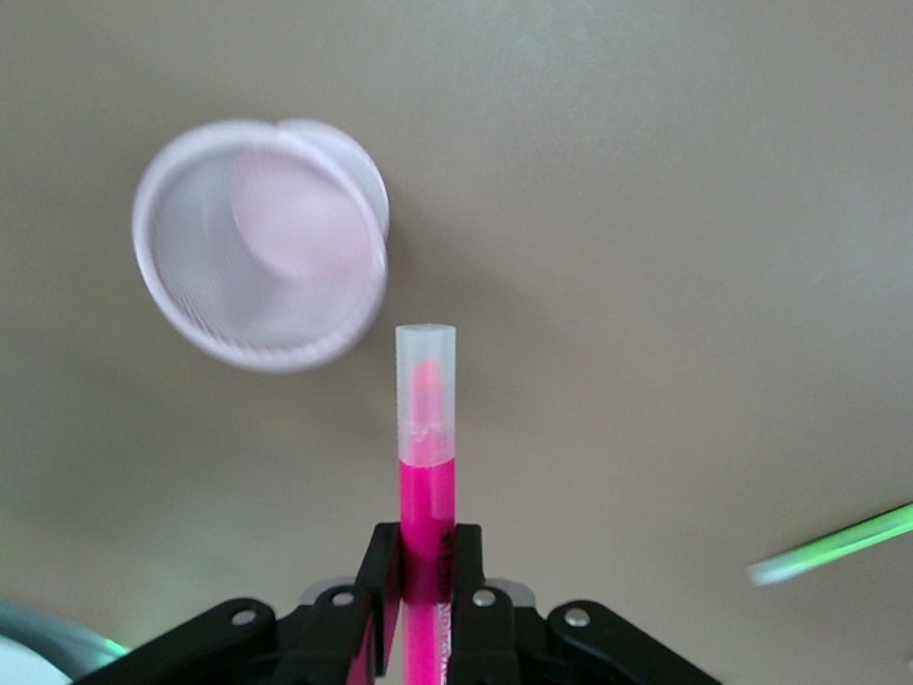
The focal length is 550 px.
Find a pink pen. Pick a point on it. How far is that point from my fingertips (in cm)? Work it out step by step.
Where the fingertips would meet: at (426, 557), depth ≈ 16.4 cm
Pink pen: at (425, 348), depth ≈ 14.0 cm
Forward = object depth - fingertip depth = 14.0 - 16.4 = -2.4 cm
Right of the fingertips ≈ 0.1 cm
Down from the fingertips ≈ -6.2 cm
Total distance = √(forward² + right² + down²) = √((-2.4)² + 0.1² + (-6.2)²) = 6.6 cm
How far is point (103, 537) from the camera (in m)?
0.373
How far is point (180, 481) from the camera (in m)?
0.357
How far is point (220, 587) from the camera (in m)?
0.398
